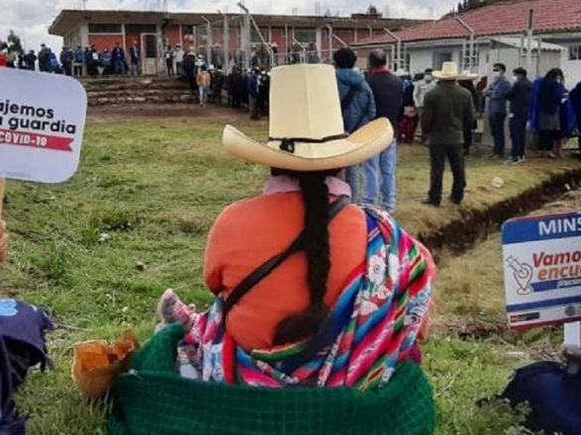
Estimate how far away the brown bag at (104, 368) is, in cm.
329.1
